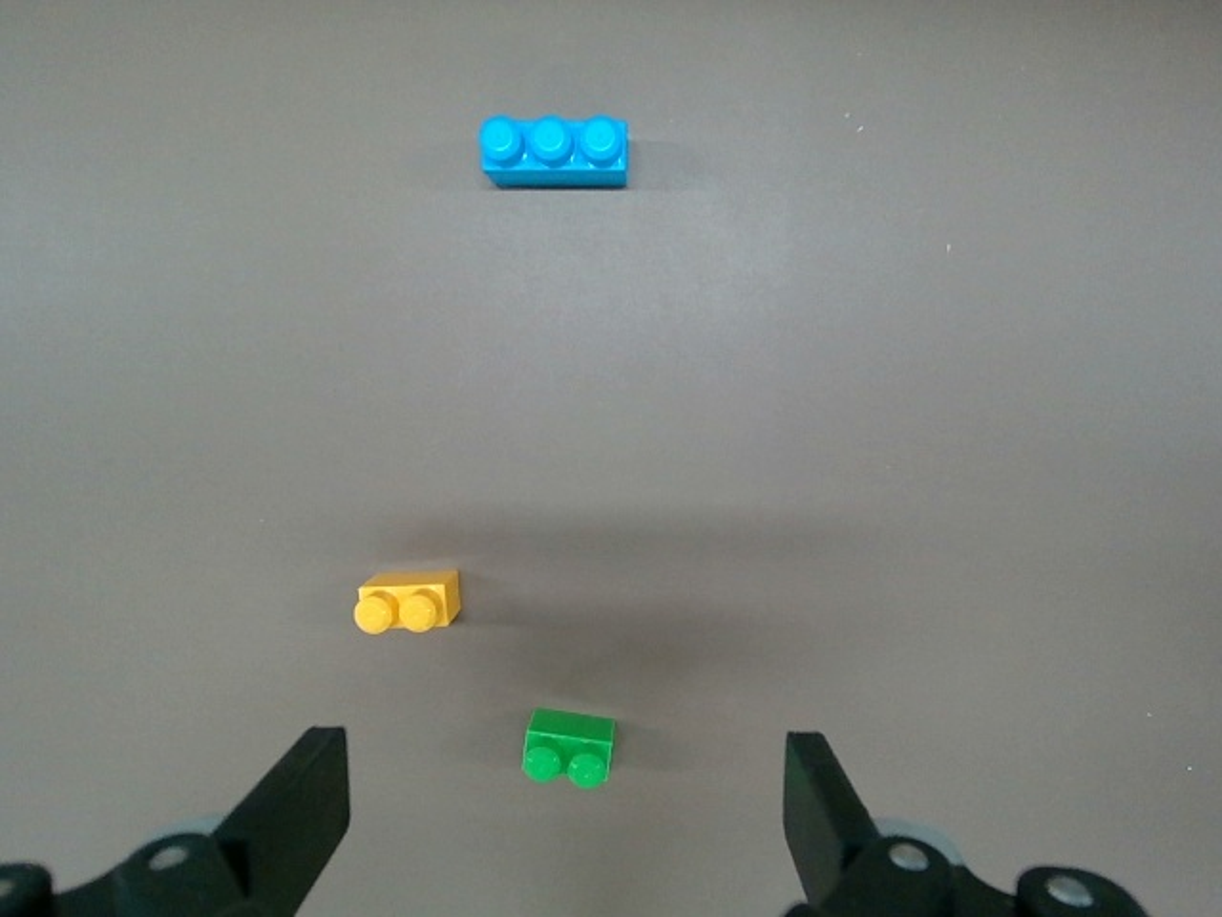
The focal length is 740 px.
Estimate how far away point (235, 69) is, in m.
0.511
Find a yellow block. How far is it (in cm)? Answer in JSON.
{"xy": [422, 600], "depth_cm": 50.3}
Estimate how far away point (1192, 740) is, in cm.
55.4
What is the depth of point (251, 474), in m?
0.550
